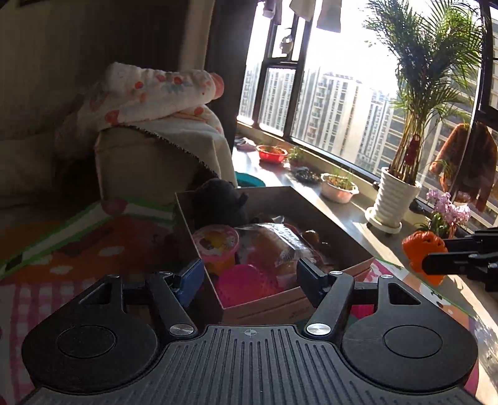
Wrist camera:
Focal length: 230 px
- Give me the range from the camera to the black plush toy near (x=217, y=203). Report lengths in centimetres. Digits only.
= 27.6
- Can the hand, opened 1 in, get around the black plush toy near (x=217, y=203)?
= no
